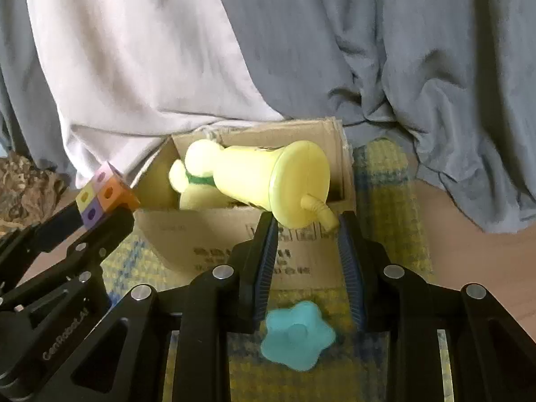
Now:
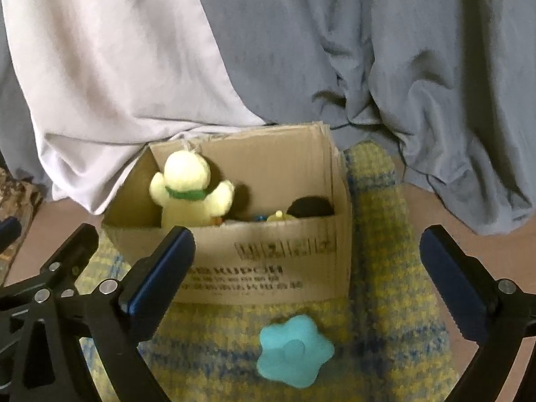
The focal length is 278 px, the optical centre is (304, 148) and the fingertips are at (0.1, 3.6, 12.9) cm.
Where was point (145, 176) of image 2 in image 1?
[166, 164]
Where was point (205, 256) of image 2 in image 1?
[219, 238]
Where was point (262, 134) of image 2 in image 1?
[278, 128]
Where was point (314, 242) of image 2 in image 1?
[319, 227]
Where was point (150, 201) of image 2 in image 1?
[169, 187]
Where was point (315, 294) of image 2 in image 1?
[321, 281]
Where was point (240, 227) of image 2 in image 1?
[251, 210]
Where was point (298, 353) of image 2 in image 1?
[301, 337]
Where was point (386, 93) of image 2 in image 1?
[397, 90]
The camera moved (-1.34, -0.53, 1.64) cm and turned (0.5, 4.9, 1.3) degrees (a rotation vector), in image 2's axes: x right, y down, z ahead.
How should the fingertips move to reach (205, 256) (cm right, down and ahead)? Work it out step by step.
Same point in image 1: (219, 238)
Lens distortion: too large to triangulate
Depth ≈ 21.9 cm
Right of the camera ≈ -8.7 cm
Down from the camera ≈ 9.4 cm
Offset = (right, down, depth) - fingertips = (-8.7, 9.4, 21.9) - (0.1, 3.6, 12.9) = (-8.8, 5.8, 9.0) cm
Is that point where the fingertips would close? no
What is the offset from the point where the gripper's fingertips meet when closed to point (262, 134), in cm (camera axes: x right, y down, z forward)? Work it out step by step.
Same point in image 1: (278, 128)
Lens distortion: too large to triangulate
Depth ≈ 32.3 cm
Right of the camera = (x - centre x) · depth / focal length = (262 - 304) · 32.3 / 278 = -4.9 cm
Down from the camera = (y - centre y) · depth / focal length = (134 - 148) · 32.3 / 278 = -1.6 cm
Offset = (right, down, depth) - fingertips = (-4.9, -1.6, 32.3) - (0.1, 3.6, 12.9) = (-5.0, -5.2, 19.4) cm
Is that point where the fingertips would close? no
